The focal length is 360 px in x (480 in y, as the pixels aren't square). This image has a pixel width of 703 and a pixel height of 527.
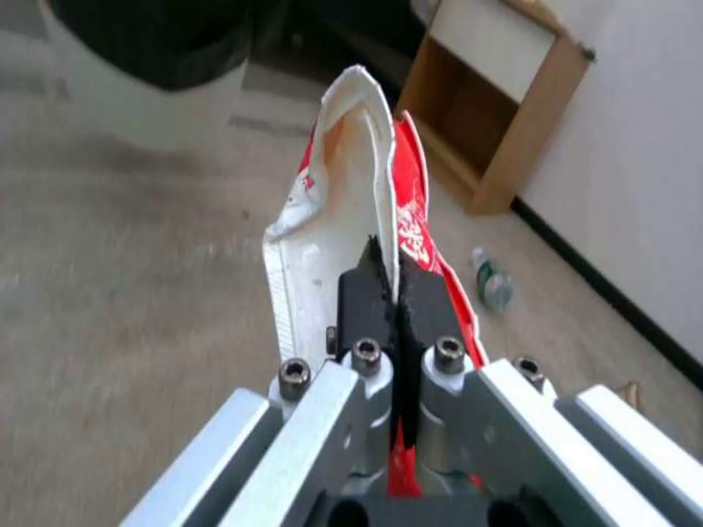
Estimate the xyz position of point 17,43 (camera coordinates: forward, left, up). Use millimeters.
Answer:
(597, 562, 280)

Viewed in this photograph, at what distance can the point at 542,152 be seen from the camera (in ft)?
4.28

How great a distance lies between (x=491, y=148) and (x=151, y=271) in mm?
1184

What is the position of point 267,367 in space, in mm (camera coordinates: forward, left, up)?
(427, 102, -93)

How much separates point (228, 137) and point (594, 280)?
1.22m

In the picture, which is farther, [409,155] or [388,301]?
[409,155]

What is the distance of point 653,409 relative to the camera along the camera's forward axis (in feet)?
2.77

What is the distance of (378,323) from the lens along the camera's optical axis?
101 millimetres

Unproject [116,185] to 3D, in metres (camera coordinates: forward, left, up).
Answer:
(0.495, 0.330, 0.084)

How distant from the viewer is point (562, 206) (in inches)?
50.10

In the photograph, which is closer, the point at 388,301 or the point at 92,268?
the point at 388,301

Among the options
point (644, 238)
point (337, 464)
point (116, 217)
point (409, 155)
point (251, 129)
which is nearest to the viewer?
point (337, 464)

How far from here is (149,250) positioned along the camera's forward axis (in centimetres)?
45.2

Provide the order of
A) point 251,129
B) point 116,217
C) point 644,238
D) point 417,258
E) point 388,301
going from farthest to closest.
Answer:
point 644,238 → point 251,129 → point 116,217 → point 417,258 → point 388,301

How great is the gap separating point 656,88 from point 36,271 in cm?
152.1

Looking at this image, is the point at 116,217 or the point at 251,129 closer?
the point at 116,217

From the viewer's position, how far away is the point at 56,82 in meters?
0.58

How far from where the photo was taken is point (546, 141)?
1.23m

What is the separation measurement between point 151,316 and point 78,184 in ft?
0.65

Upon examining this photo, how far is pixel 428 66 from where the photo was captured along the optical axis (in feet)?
4.04

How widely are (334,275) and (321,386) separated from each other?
7.9cm

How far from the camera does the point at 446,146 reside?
1.18 metres

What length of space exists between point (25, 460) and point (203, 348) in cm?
15.8
